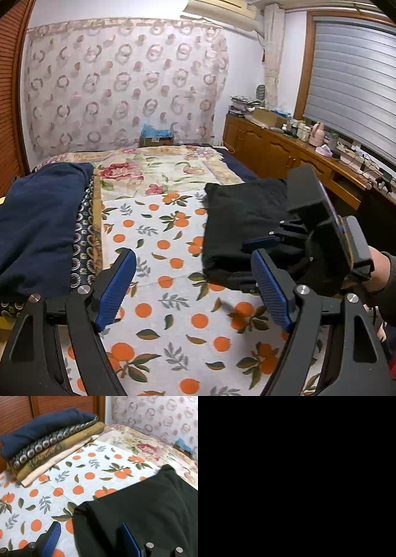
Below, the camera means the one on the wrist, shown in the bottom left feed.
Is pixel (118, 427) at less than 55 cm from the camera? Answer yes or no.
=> no
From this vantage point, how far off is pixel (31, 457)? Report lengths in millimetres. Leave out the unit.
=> 192
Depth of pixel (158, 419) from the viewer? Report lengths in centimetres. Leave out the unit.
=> 144.3
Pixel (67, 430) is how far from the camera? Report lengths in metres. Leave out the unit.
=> 0.239
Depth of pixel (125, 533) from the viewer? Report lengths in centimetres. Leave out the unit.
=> 9.4
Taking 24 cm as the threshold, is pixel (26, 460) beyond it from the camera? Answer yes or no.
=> no
